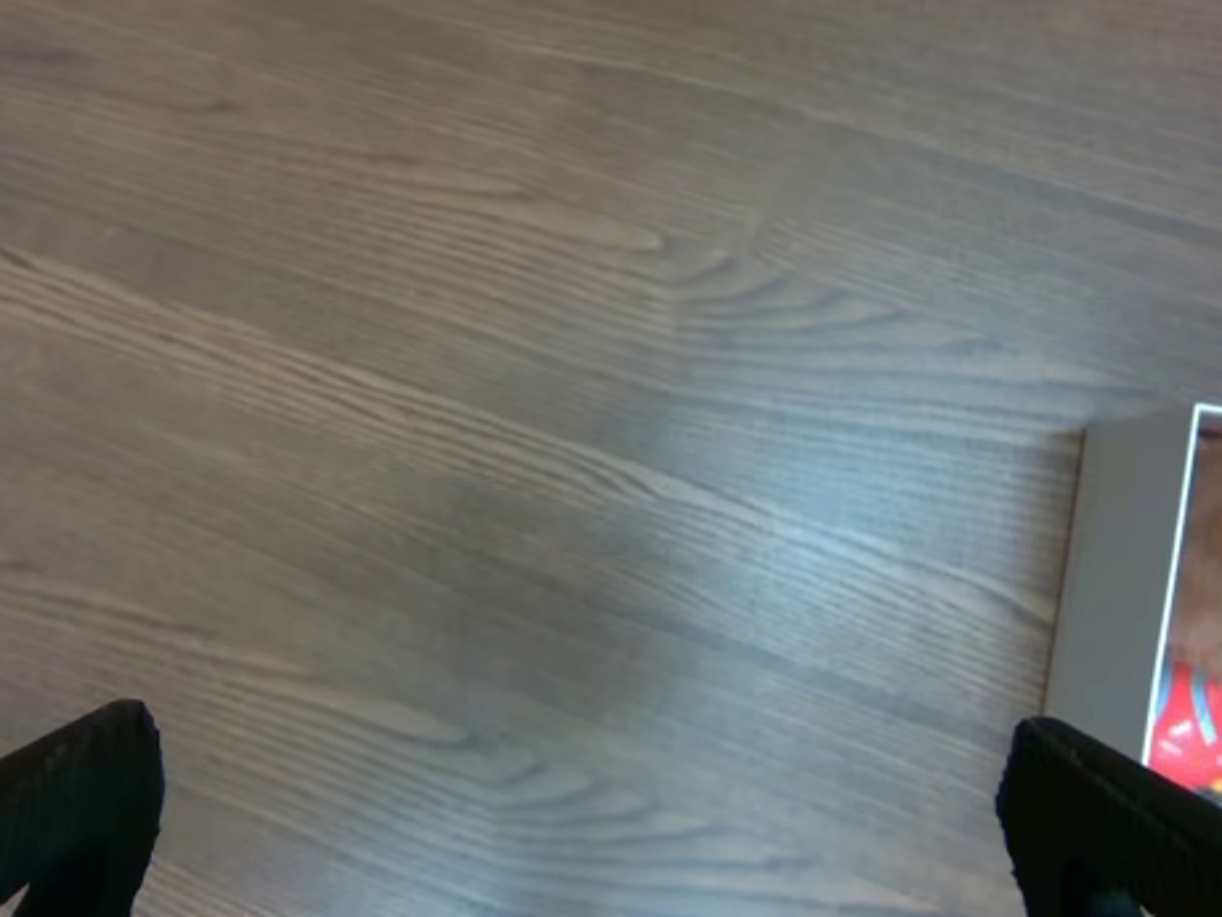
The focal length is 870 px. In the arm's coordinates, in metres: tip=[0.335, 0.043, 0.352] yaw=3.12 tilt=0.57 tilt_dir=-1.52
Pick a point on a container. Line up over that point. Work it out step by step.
Container: pixel (1117, 586)
Spot straight below the gripper: (617, 580)
Gap right in the picture ≈ 0.226 m
Gap up in the picture ≈ 0.003 m
Picture right, in the arm's axes = (cos(yaw), sin(yaw)) = (cos(3.12), sin(3.12)) = (-1.000, 0.022)
Picture up, in the arm's axes = (-sin(yaw), cos(yaw)) = (-0.022, -1.000)
Move = gap right · picture right + gap up · picture up = 0.226 · (-1.000, 0.022) + 0.003 · (-0.022, -1.000) = (-0.226, 0.002) m
New position = tip + move = (0.335, 0.043) + (-0.226, 0.002) = (0.109, 0.045) m
Distance to move = √((-0.226)² + 0.002²) = 0.226 m
Lined up before moving (within 0.02 m)? 0.226 ≥ 0.02, so no
